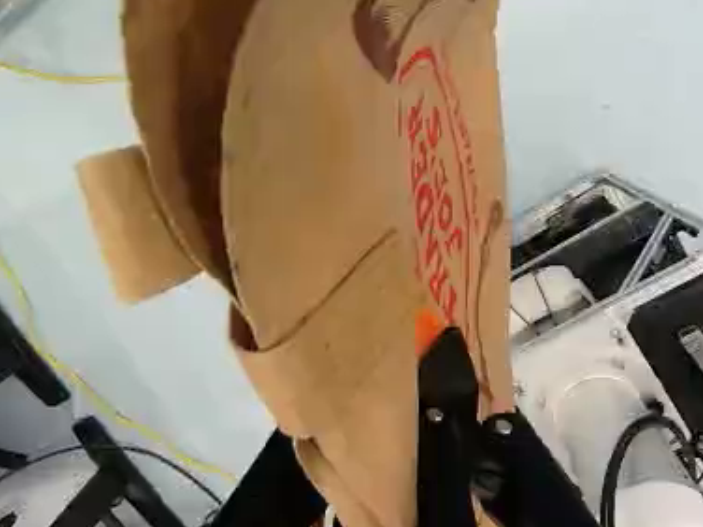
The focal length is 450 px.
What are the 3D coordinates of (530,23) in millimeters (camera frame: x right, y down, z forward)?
(403, -544, 934)

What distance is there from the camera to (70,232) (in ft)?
4.420

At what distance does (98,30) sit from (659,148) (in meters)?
1.388

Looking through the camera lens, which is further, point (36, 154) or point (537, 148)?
point (36, 154)

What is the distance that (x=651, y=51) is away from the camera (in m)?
0.905

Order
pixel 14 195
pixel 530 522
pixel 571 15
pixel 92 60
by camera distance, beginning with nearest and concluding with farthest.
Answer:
1. pixel 530 522
2. pixel 571 15
3. pixel 92 60
4. pixel 14 195

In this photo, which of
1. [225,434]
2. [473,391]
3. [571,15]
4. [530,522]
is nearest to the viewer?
[530,522]

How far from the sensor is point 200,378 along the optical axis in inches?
57.76

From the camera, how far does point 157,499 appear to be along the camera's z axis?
1.685 m

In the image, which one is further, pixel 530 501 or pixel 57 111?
pixel 57 111

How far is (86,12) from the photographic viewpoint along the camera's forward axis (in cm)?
110.2

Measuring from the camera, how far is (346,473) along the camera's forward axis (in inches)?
3.64

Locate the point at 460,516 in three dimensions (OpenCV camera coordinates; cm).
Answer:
(2.5, 5.7, 10.1)

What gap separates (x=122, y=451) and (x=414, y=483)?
5.920ft

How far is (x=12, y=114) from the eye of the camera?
4.064 feet

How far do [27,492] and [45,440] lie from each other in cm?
26.7

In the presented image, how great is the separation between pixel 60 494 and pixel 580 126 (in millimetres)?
2091

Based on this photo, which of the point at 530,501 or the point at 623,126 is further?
the point at 623,126

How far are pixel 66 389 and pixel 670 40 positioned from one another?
1985 millimetres

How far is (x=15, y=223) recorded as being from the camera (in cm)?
136.6

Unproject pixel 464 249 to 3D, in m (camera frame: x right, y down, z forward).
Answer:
(0.045, -0.006, 0.174)

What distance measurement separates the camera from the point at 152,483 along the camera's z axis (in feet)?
5.495

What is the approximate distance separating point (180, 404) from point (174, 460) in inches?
9.50
